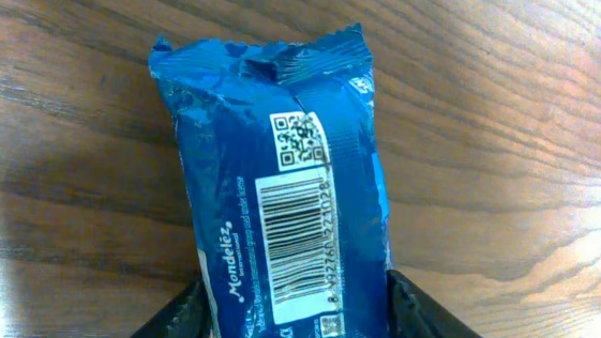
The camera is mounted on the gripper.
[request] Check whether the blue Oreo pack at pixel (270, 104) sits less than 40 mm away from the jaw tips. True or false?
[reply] False.
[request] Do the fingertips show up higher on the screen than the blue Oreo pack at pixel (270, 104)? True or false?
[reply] False.
